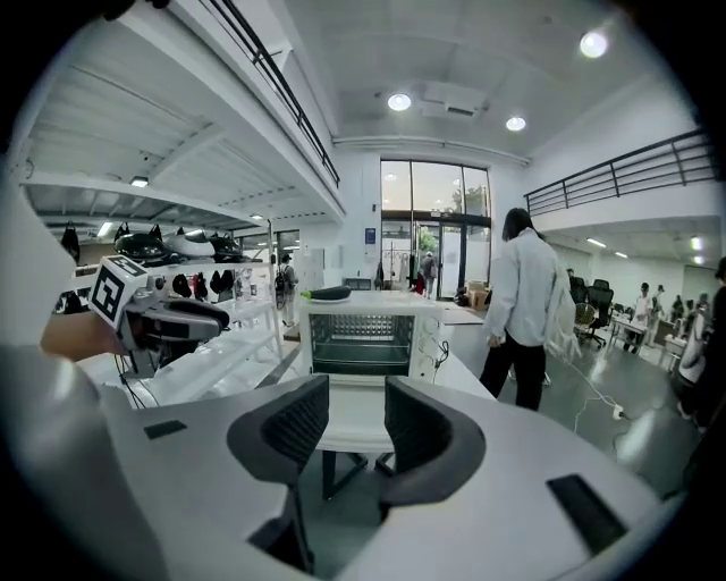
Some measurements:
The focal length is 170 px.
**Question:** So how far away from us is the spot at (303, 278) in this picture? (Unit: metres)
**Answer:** 4.40 m from the camera.

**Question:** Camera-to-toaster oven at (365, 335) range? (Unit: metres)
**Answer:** The camera is 0.73 m from the toaster oven at (365, 335).

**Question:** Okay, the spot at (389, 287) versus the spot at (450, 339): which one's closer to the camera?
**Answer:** Looks like the spot at (450, 339).

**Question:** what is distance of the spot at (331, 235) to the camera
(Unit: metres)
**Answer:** It's 4.70 m away.

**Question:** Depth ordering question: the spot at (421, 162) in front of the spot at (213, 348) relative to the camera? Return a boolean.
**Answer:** false

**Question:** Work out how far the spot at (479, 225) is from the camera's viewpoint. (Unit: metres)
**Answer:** Somewhere near 4.47 m.

